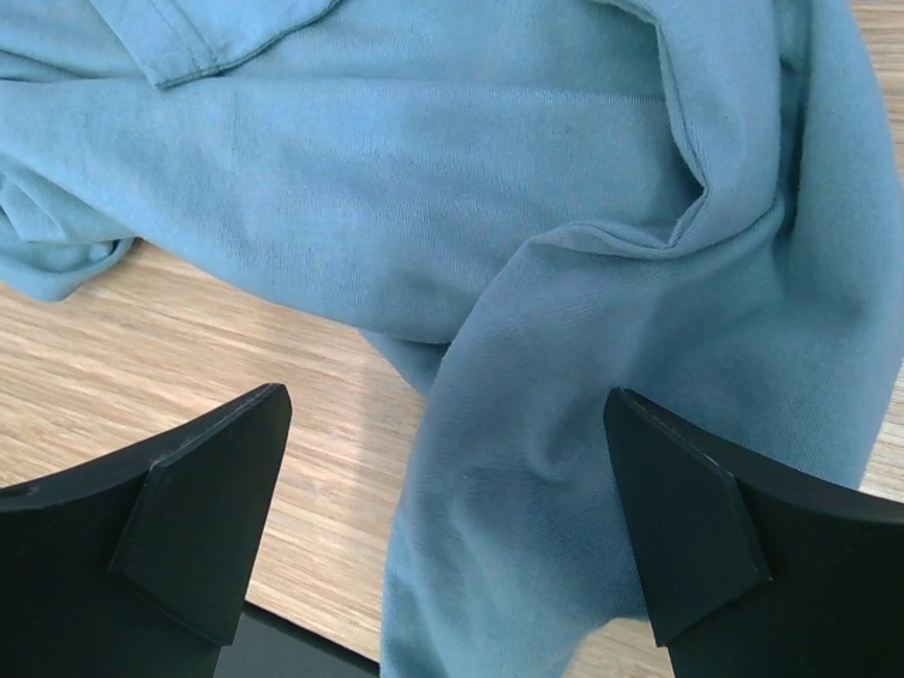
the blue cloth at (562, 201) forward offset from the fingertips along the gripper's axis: 4cm
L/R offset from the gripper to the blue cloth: Right 3cm
